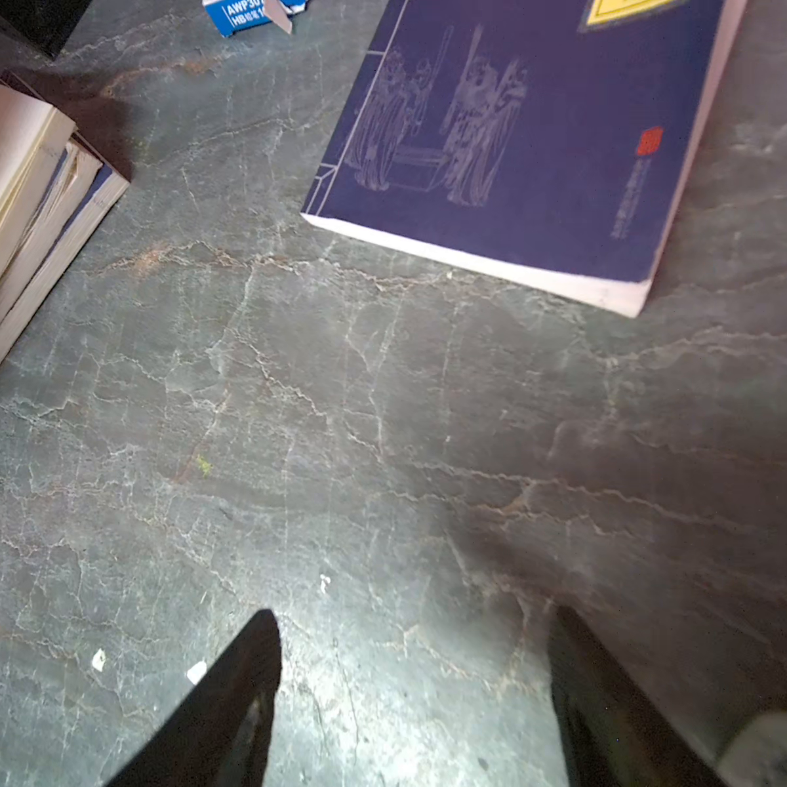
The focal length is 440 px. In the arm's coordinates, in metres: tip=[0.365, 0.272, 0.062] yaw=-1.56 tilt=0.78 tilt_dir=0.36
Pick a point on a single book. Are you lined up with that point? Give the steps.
Single book: pixel (526, 136)
Spot straight below the gripper: (462, 598)
Offset right in the picture: about 0.028 m
Offset up in the picture: about 0.139 m
Picture right, in the arm's axes = (cos(yaw), sin(yaw)) = (cos(-1.56), sin(-1.56)) = (0.011, -1.000)
Picture up, in the arm's axes = (-sin(yaw), cos(yaw)) = (1.000, 0.011)
Move = offset right * picture right + offset up * picture up = 0.028 * (0.011, -1.000) + 0.139 * (1.000, 0.011) = (0.139, -0.026) m
Goal = tip + move = (0.365, 0.272) + (0.139, -0.026) = (0.504, 0.246) m
Length of the move = sqrt(0.139^2 + (-0.026)^2) = 0.141 m
Lined up (within 0.02 m)? 0.141 >= 0.02, so no
